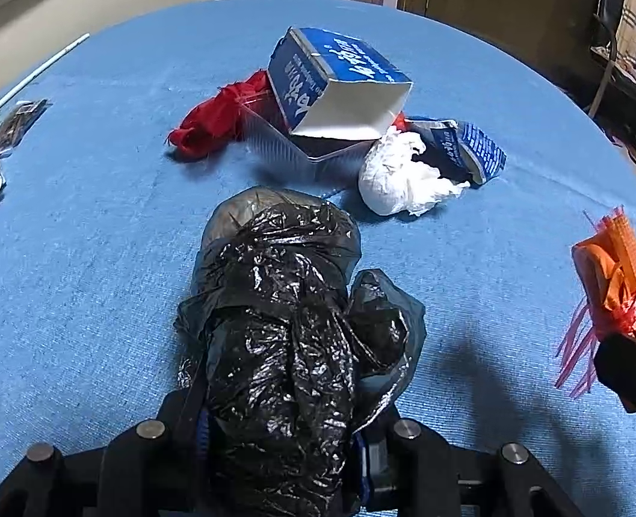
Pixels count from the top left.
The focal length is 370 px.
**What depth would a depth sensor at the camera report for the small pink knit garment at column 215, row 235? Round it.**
I can't answer that: there isn't a small pink knit garment in the photo.

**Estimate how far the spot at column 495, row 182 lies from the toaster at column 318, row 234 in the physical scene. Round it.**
I don't see a toaster.

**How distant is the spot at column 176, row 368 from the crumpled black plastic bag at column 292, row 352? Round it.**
~10 centimetres.

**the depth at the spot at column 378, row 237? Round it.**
~22 centimetres.

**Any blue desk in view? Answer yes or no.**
Yes.

